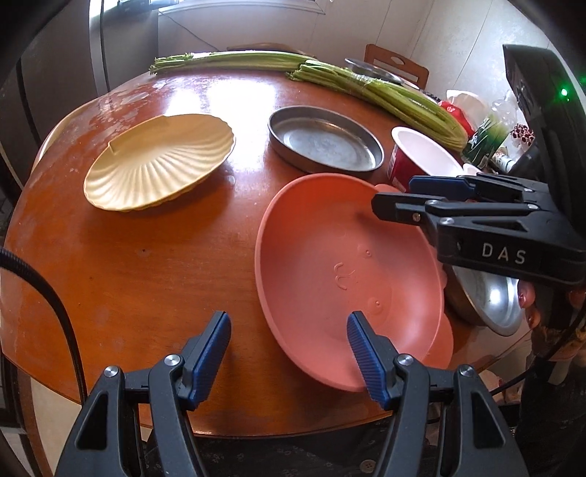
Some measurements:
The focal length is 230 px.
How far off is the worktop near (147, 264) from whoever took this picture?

That's 13.8 cm.

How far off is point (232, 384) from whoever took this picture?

That's 11.4 cm.

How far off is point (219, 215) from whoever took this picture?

That's 16.8 cm.

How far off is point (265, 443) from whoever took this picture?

That's 10.0 cm.

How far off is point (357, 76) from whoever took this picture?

That's 33.6 cm.

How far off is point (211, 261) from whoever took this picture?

That's 14.9 cm.

